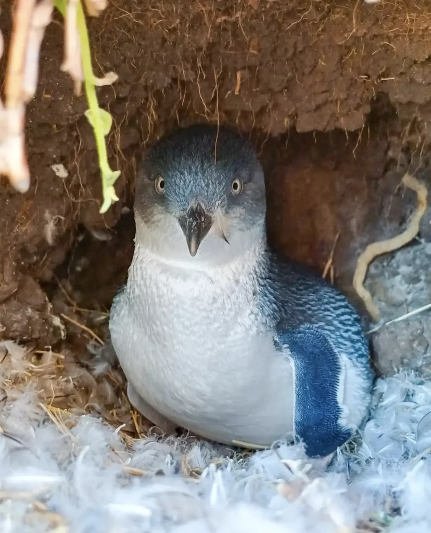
1. Identify the one closer to the camera: the exposed root seen at (389, 245) or the little penguin seen at (231, 308).
the little penguin
